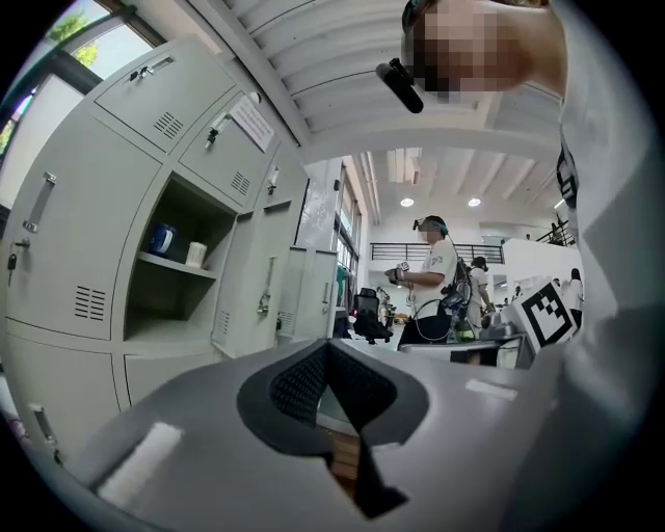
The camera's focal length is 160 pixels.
Q1. Please estimate how far the white cup at (196, 254) lies from the spot at (384, 122). Measure in feet. Round it.
A1. Approx. 6 feet.

Q2. More than 0.5 feet between the camera and the white cup at (196, 254)? Write 1 for yes and 0 for no.
A2. 1

Q3. How far is the spot at (375, 338) from where the picture was taken, in feet? Round it.
A3. Approx. 8 feet.

Q4. distance from camera to the spot at (384, 122), in feet? Round it.
A4. Approx. 4 feet.

Q5. What is the distance between the spot at (282, 260) and the spot at (457, 234), measured point to point, in feet? Round it.
A5. Approx. 24 feet.

